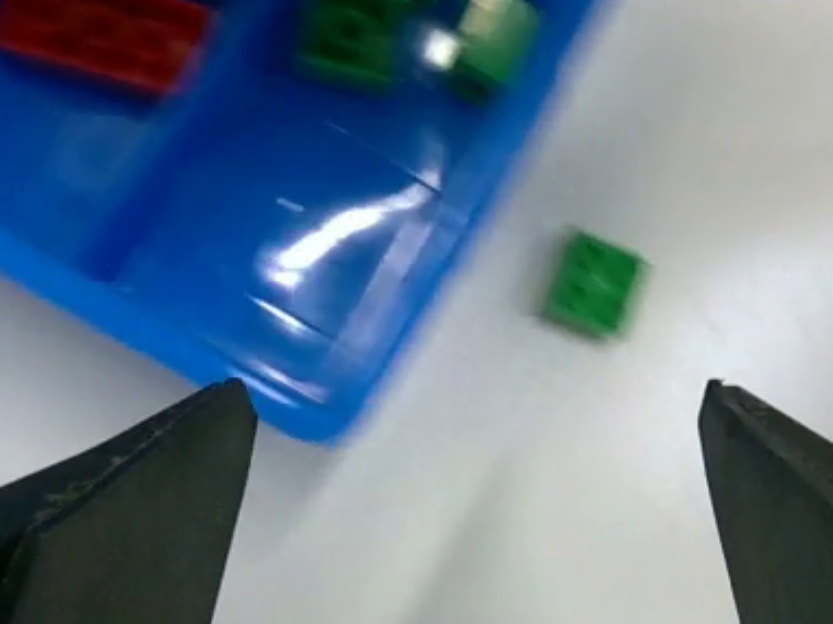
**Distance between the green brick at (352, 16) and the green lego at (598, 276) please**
12.7 cm

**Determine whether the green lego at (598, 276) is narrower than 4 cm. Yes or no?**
yes

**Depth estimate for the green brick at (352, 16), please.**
29.8 cm

